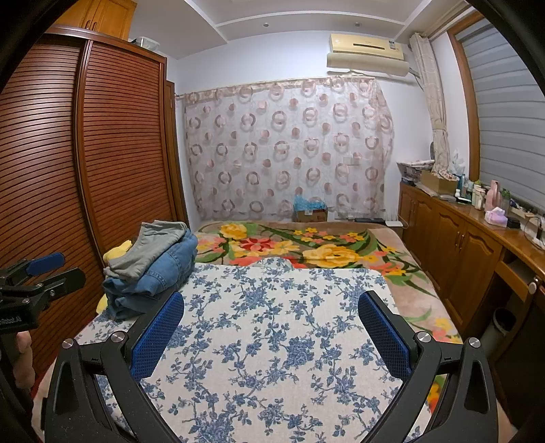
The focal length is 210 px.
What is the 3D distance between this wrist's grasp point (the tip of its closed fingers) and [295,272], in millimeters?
372

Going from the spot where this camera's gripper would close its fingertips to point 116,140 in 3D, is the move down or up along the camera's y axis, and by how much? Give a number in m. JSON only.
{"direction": "up", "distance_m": 0.528}

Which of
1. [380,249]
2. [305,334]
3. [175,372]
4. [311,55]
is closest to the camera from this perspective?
[175,372]

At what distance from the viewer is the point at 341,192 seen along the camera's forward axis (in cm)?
200.9

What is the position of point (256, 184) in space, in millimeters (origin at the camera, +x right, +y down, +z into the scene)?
(-153, -491, 2162)

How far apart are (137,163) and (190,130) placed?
127.1 cm

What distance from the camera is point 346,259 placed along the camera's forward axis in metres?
1.021

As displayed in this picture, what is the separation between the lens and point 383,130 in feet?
5.552

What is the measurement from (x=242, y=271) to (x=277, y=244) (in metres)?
0.713

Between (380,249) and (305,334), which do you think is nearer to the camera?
(305,334)

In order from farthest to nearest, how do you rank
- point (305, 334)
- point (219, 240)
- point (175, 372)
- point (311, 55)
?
point (311, 55)
point (219, 240)
point (305, 334)
point (175, 372)

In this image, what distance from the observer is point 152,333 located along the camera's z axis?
2.87 inches

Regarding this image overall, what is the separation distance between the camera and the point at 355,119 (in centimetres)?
172.6

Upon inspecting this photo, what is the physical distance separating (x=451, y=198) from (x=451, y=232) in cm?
31.8

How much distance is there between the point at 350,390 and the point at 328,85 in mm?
2235

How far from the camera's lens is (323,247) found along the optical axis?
1.158 metres

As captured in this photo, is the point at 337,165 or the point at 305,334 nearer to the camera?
the point at 305,334

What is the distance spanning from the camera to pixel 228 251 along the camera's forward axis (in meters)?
1.157

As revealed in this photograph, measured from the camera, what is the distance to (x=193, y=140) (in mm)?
2100

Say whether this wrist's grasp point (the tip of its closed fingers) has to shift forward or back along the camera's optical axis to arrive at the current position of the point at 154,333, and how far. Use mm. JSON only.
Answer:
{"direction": "back", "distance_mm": 55}

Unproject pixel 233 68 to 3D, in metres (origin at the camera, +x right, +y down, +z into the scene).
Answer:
(-0.398, -1.734, 1.722)

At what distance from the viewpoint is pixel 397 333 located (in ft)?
0.228

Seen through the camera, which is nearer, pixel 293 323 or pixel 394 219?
pixel 293 323

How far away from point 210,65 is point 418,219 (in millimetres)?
2606

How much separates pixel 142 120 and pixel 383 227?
178.8 cm

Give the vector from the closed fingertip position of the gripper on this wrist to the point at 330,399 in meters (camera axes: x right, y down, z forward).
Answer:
(0.073, 0.176, 0.068)

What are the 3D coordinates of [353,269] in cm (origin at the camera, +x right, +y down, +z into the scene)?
(19.9, 9.1, 47.9)
